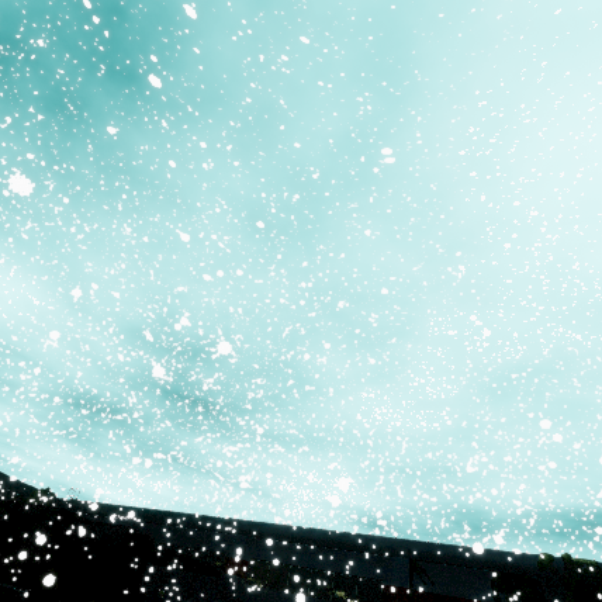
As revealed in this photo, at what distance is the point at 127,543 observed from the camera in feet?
89.9

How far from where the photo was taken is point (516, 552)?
13.8 meters

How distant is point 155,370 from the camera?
19.9ft

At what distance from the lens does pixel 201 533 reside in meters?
32.6

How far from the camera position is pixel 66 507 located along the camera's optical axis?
129 ft

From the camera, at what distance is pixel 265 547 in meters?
30.0

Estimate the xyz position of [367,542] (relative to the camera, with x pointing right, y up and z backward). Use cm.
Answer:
(380, -1463, -2760)

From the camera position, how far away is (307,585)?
90.8 ft

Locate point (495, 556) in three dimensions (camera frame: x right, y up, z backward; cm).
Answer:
(1004, -1352, -2473)

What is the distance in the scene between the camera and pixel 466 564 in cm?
2499

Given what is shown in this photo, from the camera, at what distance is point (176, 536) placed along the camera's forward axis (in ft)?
109

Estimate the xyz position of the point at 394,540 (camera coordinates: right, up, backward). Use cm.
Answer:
(528, -1419, -2708)
